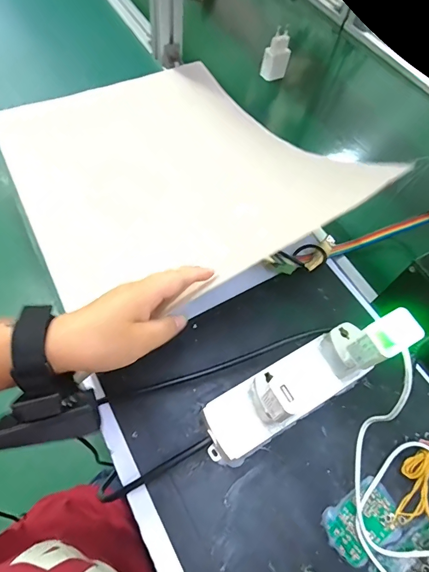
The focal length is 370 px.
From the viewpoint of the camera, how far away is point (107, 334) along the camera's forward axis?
0.261 m

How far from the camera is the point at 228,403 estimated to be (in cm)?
32.8

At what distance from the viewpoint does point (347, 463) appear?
340 millimetres

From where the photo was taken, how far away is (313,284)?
1.419 ft

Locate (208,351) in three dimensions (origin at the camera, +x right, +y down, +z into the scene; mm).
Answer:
(-6, 69, 386)

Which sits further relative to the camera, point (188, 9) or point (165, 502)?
point (188, 9)

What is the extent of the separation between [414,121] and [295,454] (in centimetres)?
81.5

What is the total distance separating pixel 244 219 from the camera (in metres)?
0.717

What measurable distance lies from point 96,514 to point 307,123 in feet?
3.309

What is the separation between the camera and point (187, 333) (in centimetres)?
39.3

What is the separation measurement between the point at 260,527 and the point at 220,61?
214.7 centimetres

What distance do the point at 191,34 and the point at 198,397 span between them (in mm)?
1984

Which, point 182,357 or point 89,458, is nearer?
point 182,357

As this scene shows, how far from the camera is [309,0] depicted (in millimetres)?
829

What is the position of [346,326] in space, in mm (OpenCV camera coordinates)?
(120, 37, 335)

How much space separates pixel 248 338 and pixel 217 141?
43.0cm

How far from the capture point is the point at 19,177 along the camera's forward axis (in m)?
0.528

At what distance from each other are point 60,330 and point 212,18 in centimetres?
202.4

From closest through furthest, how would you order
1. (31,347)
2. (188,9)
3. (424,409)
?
1. (31,347)
2. (424,409)
3. (188,9)

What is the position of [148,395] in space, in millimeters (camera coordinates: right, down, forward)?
(-64, 107, 356)

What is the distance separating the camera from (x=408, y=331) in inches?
10.59

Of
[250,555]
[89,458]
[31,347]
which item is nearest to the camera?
[31,347]
